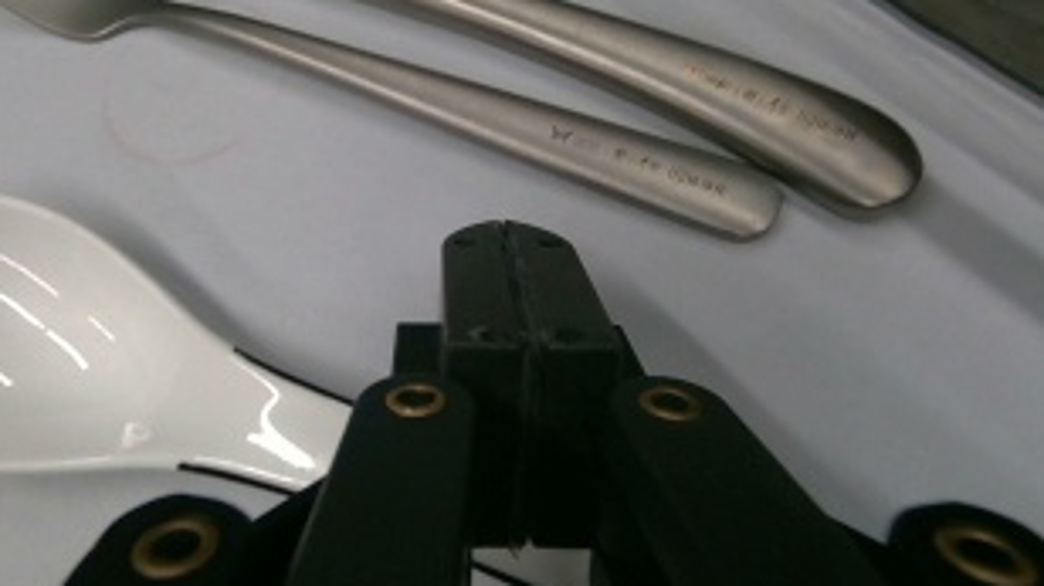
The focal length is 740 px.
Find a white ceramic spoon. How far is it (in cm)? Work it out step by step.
Position in the image: (5, 353)
Opposite edges: (65, 468), (81, 228)
Span in the image = sqrt((81 - 65)**2 + (468 - 228)**2) = 241 px
True span ~ 3.8 cm
Distance from the camera = focal length * true span / span in the image = 740 * 3.8 / 241 = 11.7 cm
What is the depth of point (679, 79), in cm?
12.5
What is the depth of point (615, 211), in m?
0.12
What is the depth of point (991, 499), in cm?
9.5
